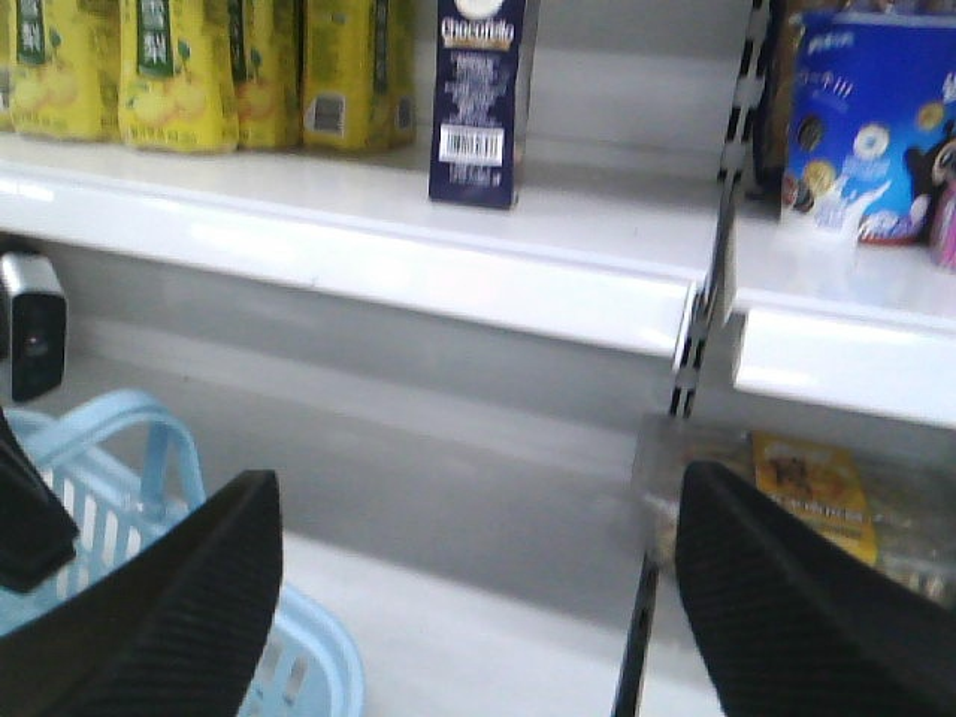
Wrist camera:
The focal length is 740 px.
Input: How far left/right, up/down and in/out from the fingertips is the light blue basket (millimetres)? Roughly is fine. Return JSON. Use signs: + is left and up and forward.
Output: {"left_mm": 80, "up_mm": -211, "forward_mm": 171}
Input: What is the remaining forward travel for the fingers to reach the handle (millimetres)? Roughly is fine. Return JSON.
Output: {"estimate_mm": 186}
